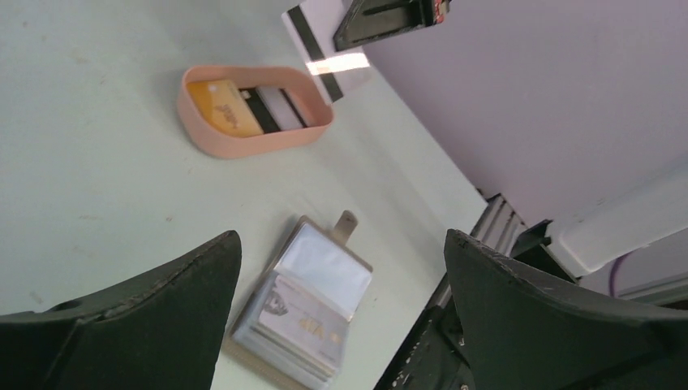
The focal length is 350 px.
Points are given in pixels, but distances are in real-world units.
**Question:** How far from pixel [459, 156] is pixel [442, 285]? A rough figure will do. Spell it out.
**Answer:** Three hundred fifty-seven millimetres

**Question:** Between pixel [459, 156] and pixel [527, 297], which is nearer the lens?
**Answer:** Pixel [527, 297]

**Question:** In this photo, does pixel [442, 285] lie less than 1000 millimetres from the point the shot was taken from? Write 1 for yes and 0 for no.
**Answer:** 1

**Question:** Depth estimate for pixel [266, 263], please. A rough figure will do. Spell it out.
**Answer:** Three hundred forty-seven millimetres

**Question:** What is the depth value of pixel [88, 120]? A rough figure will do. Spell it out.
**Answer:** Three hundred seventeen millimetres

**Question:** What's the z-distance of pixel [578, 355] from the camera? A rough figure will do. Spell it out.
**Answer:** Sixty-four millimetres

